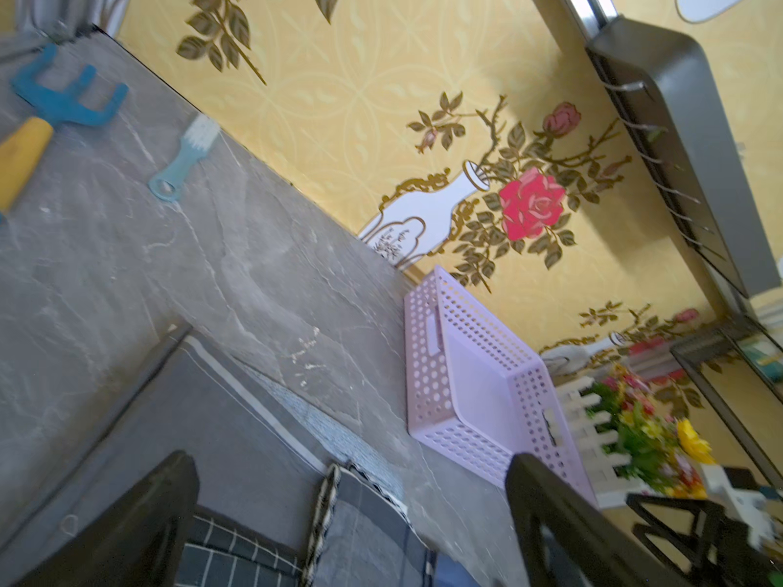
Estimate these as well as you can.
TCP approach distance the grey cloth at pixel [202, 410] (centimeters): 12.0
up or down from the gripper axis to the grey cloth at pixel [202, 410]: down
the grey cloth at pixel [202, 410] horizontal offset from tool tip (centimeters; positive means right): -11.0
